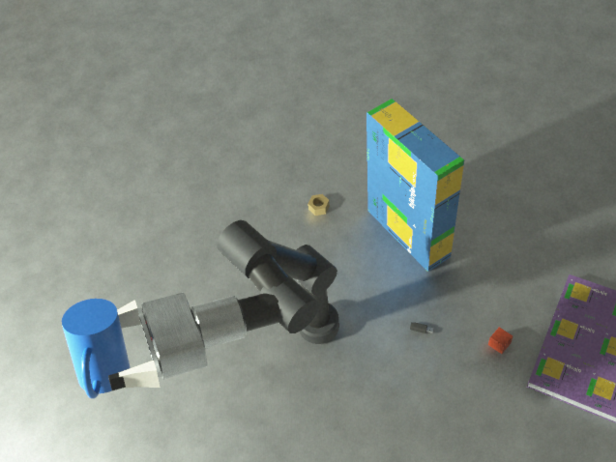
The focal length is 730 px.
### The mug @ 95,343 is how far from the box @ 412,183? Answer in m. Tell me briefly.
Just about 0.63 meters.

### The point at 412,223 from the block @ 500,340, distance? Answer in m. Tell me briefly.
approx 0.26 meters

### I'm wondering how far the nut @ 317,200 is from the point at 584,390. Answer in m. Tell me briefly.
About 0.62 meters, straight-line.

